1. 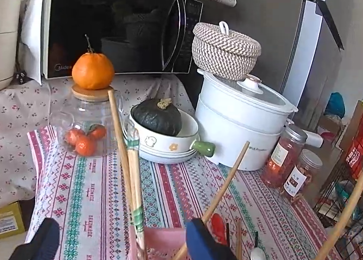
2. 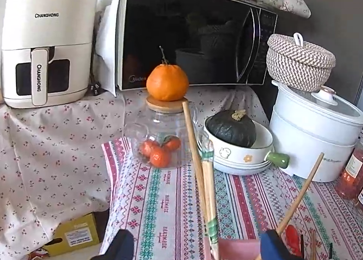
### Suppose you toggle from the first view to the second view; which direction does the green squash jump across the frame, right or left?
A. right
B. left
A

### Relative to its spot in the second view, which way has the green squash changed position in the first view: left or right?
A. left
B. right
A

